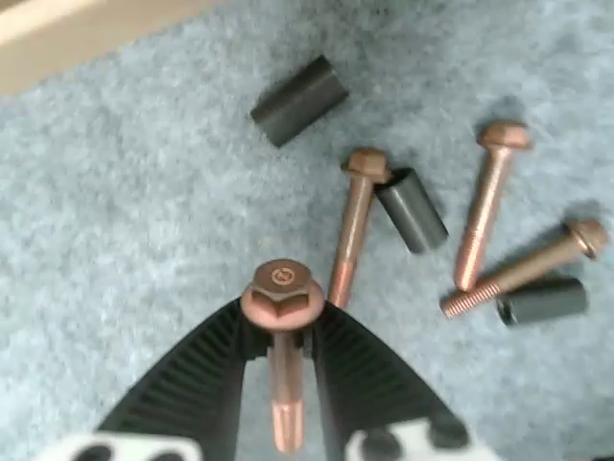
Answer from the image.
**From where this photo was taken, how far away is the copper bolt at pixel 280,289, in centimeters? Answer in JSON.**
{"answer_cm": 11.3}

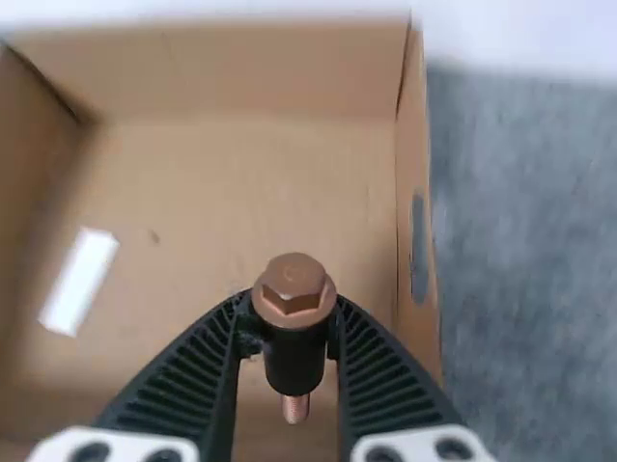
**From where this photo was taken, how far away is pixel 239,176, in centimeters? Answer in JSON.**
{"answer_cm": 23.2}

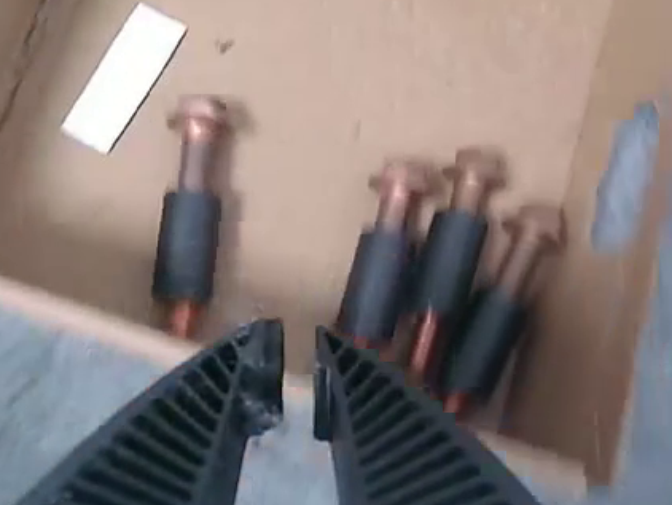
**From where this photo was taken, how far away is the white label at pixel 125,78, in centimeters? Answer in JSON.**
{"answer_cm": 23.5}

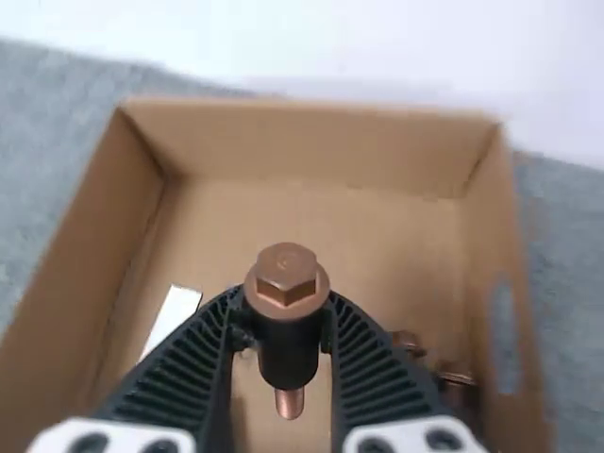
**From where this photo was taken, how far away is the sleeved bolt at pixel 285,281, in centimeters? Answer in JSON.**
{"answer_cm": 10.8}

